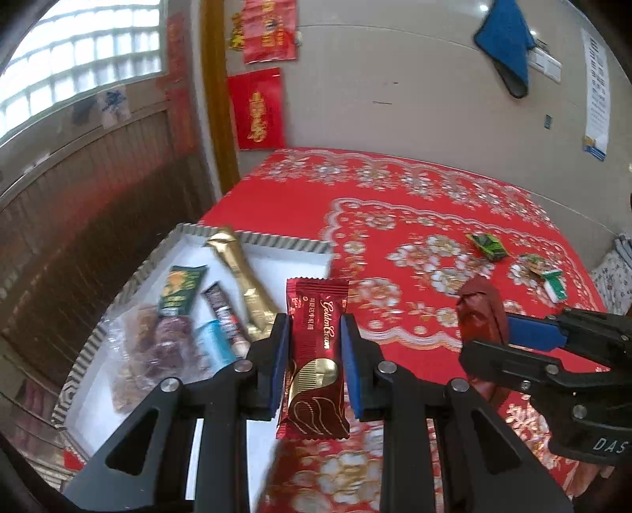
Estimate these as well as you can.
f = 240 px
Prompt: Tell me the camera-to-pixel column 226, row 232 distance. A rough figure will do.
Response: 11 in

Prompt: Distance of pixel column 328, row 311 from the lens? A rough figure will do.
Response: 5 in

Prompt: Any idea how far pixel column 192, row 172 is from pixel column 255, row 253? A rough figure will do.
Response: 19 in

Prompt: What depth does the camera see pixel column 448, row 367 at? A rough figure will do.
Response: 8 in

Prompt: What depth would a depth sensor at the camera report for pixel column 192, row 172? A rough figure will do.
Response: 24 in

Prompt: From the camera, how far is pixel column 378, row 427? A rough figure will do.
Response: 6 in

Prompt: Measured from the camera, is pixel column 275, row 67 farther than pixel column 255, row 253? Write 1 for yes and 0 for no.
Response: 1

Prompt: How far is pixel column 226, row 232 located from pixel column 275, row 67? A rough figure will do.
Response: 22 in

